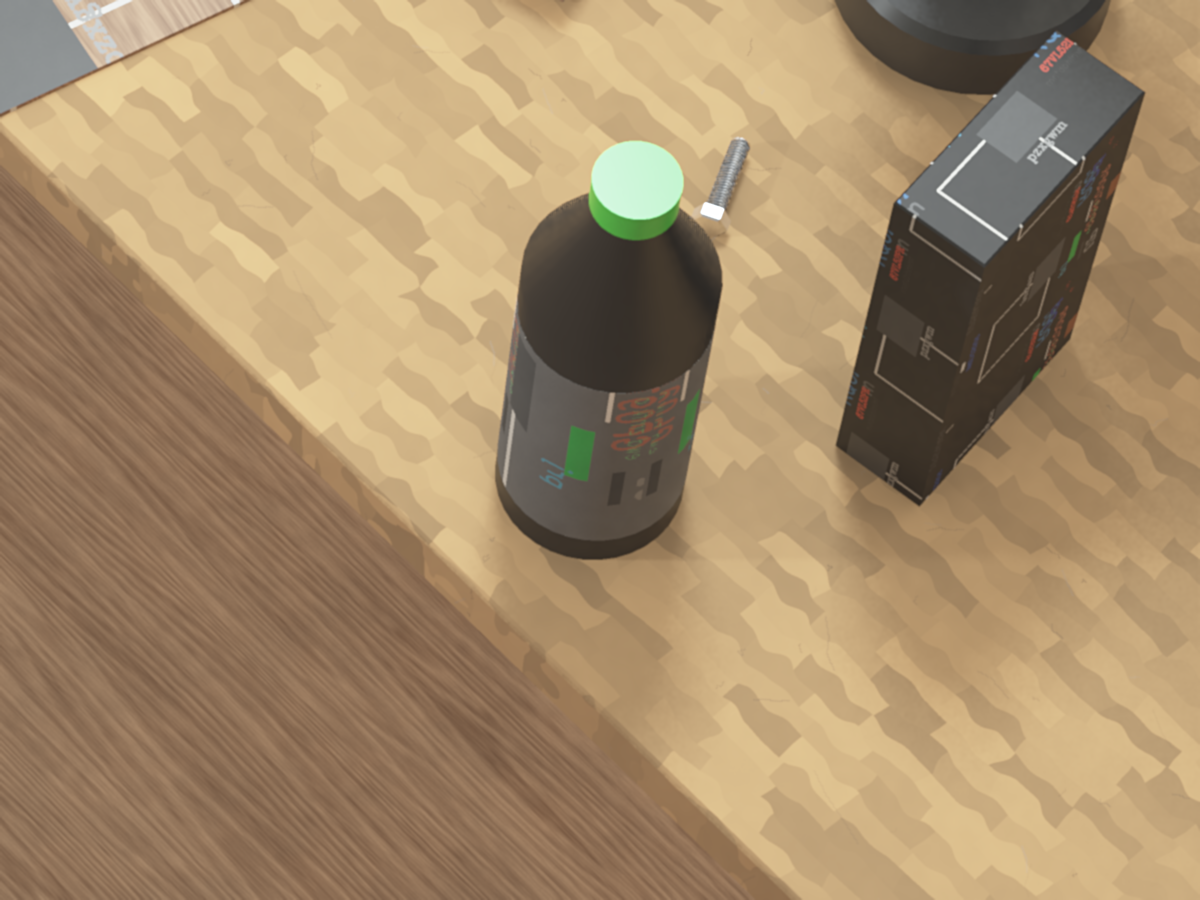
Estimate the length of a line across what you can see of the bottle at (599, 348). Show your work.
True size ≈ 6.8 cm
Endpoints: (512, 332), (707, 368)
Size in the image = sqrt((707 - 512)^2 + (368 - 332)^2) = 198 px
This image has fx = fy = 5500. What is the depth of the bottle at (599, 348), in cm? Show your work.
Depth = focal length * true size / size in the image = 5500 * 6.8 / 198 = 188.9 cm
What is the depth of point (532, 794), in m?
2.729
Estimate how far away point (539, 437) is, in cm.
189.5
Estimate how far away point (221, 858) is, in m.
2.699
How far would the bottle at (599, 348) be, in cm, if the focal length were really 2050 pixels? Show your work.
Depth = focal length * true size / size in the image = 2050 * 6.8 / 198 = 70.4 cm
